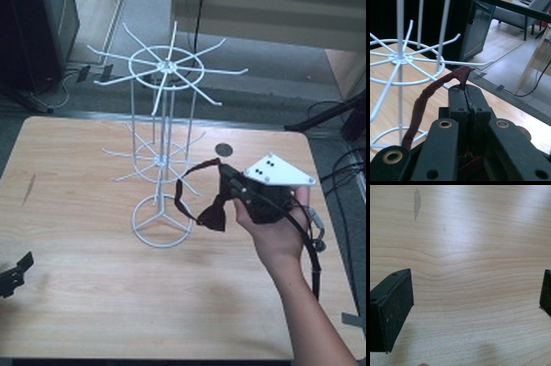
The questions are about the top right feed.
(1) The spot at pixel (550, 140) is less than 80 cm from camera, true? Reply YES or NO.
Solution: YES.
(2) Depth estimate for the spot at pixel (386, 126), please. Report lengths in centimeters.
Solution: 33.9 cm.
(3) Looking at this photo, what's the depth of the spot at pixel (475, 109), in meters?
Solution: 0.083 m.
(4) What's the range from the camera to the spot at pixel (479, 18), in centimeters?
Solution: 164.9 cm.
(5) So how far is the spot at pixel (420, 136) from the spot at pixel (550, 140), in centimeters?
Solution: 30.0 cm.
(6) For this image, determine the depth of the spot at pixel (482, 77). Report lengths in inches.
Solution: 72.2 in.
